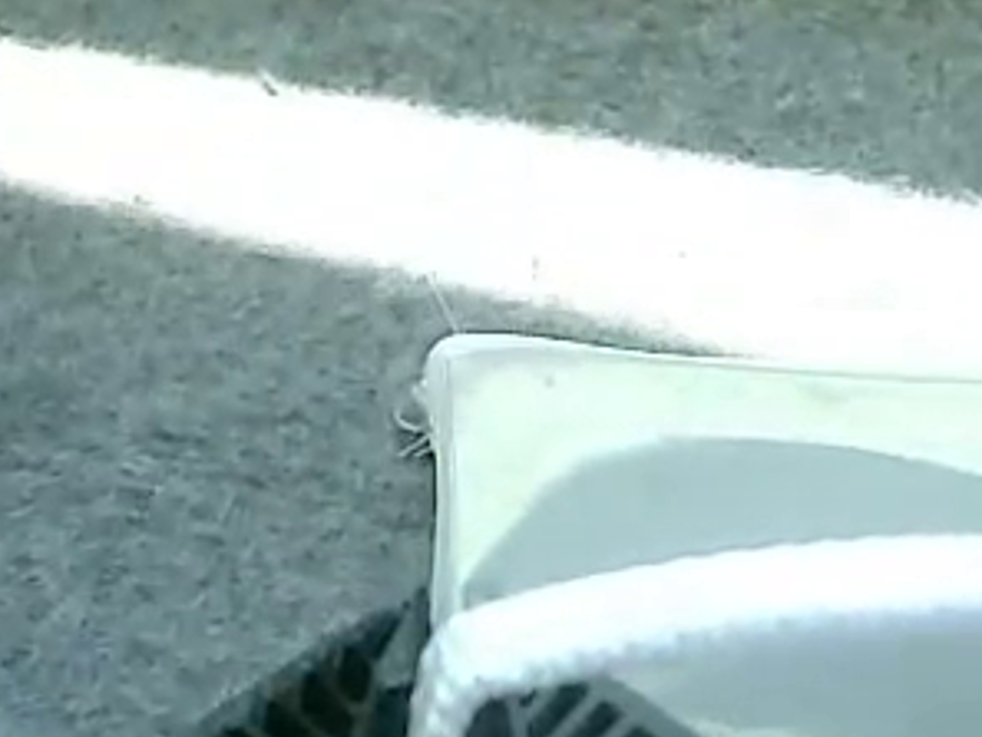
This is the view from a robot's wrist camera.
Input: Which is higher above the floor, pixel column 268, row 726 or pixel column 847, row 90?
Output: Pixel column 268, row 726
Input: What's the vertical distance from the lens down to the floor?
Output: About 28.3 cm
